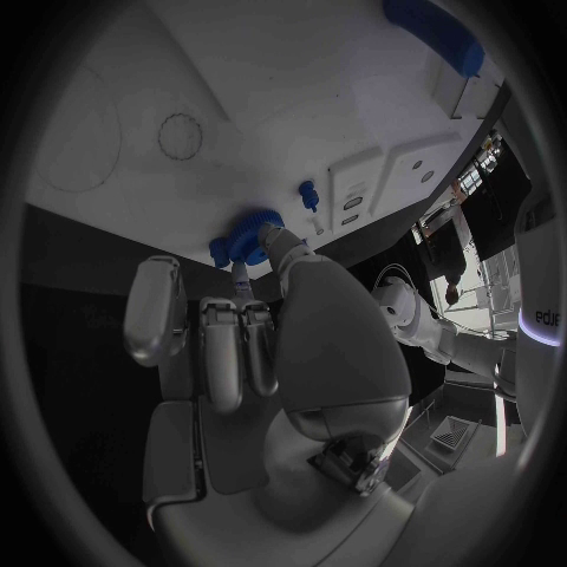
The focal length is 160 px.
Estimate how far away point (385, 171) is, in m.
0.128
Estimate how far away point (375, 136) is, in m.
0.091
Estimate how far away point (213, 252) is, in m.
0.147
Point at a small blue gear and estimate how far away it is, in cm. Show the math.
Pixel: (242, 245)
Edge pixels: (241, 260), (266, 211)
Span in the image = sqrt((266 - 241)**2 + (260 - 211)**2) = 55 px
Real span ~ 4.7 cm
Distance from the camera = focal length * real span / span in the image = 160 * 4.7 / 55 = 13.7 cm
